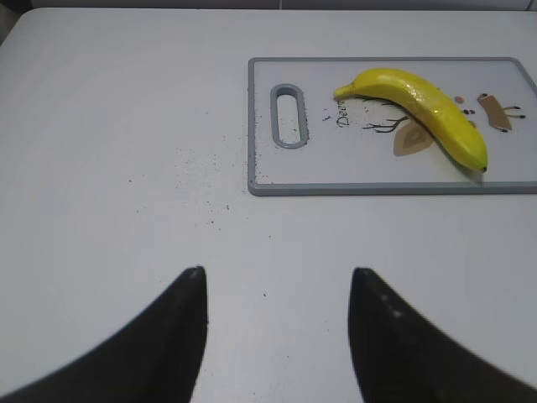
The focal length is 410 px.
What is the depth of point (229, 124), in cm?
48.6
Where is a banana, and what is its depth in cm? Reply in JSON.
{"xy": [407, 90], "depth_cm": 47.3}
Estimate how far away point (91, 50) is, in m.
0.586
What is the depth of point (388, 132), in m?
0.471
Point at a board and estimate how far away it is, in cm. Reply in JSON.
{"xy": [358, 146], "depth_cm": 45.7}
